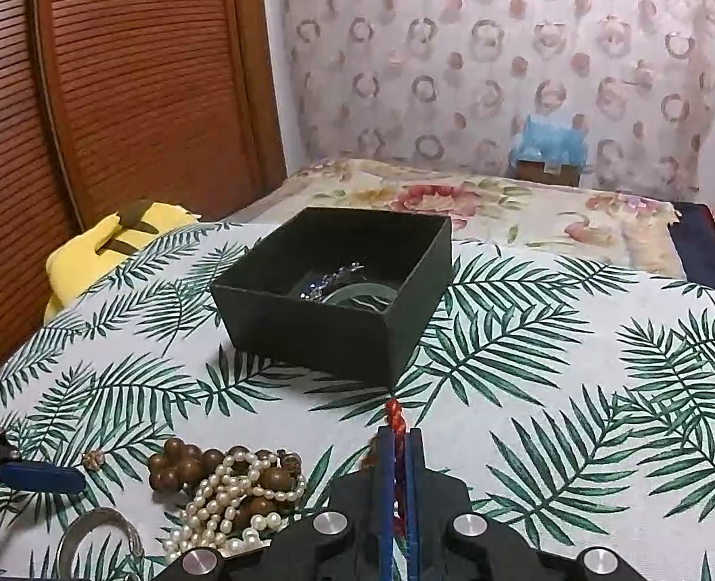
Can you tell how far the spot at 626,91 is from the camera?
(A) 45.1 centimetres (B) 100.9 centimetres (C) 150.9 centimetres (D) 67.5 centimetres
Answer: C
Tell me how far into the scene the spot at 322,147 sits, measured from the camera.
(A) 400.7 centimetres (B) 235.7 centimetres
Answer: B
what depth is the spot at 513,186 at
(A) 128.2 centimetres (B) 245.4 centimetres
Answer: A
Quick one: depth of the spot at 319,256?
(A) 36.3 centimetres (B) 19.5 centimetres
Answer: A
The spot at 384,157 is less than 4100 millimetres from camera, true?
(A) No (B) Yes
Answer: B
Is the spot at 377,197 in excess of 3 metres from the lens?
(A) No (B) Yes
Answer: A
